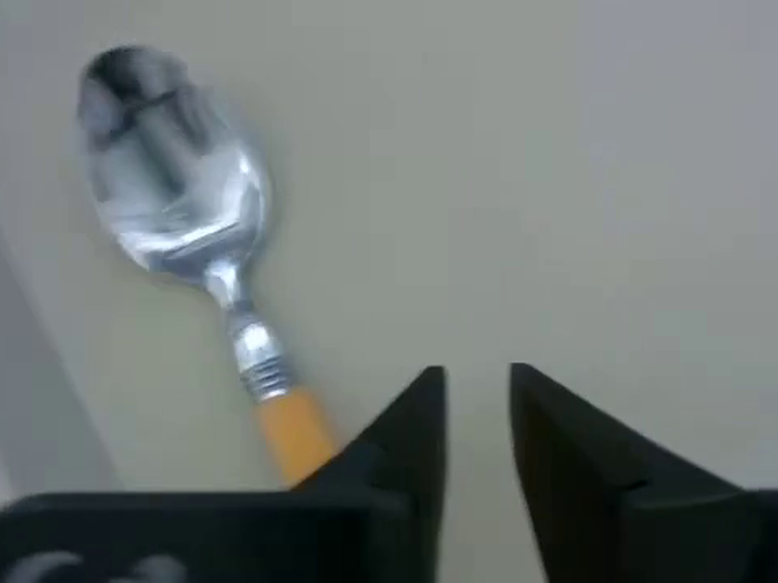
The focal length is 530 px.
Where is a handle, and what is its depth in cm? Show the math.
Position in the image: (294, 423)
Opposite edges: (269, 446), (325, 421)
Apparent span = sqrt((325 - 269)^2 + (446 - 421)^2) = 61 px
True span ≈ 1.6 cm
Depth = focal length * true span / apparent span = 530 * 1.6 / 61 = 13.9 cm
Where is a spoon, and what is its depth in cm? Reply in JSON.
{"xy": [174, 164], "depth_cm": 15.2}
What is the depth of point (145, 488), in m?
0.139
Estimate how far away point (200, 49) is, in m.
0.161
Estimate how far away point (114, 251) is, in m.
0.149
